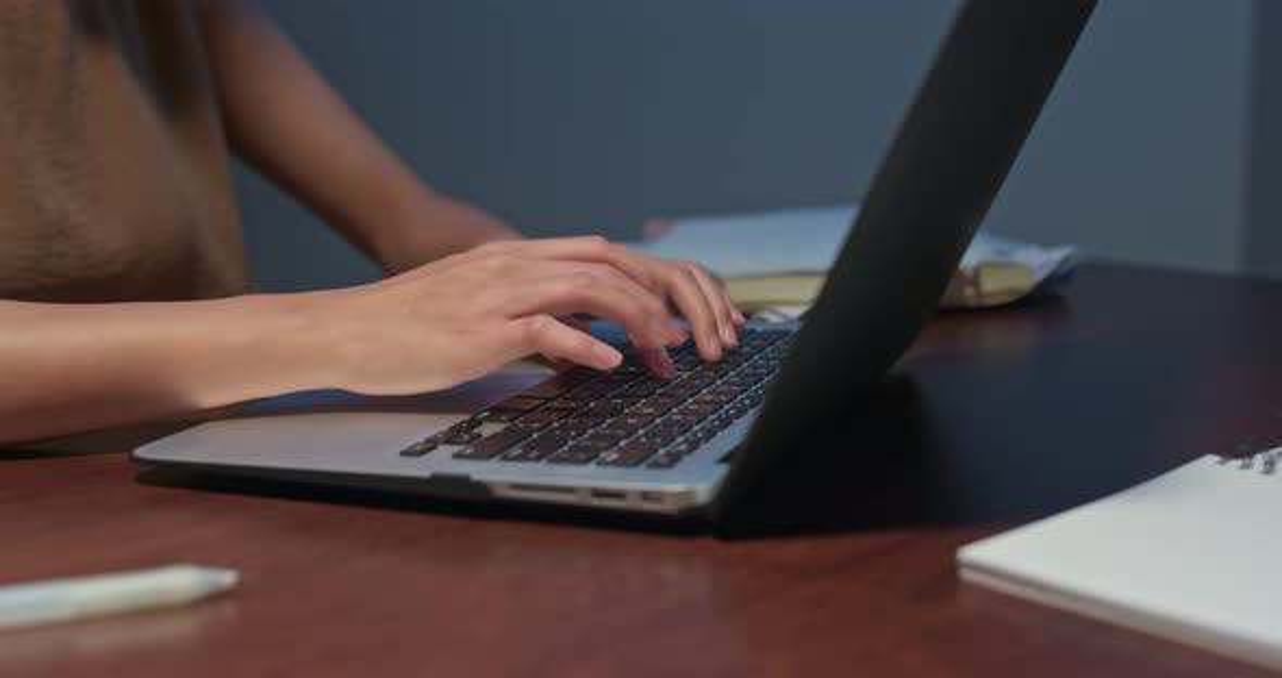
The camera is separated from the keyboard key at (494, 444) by 89.4 centimeters.
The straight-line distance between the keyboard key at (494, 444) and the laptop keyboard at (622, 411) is 6.9 centimeters.
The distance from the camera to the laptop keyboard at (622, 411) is 93.8 centimeters.
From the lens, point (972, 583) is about 78.9 centimeters away.
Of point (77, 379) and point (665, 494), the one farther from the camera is point (77, 379).
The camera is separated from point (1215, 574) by 75.5 centimeters.
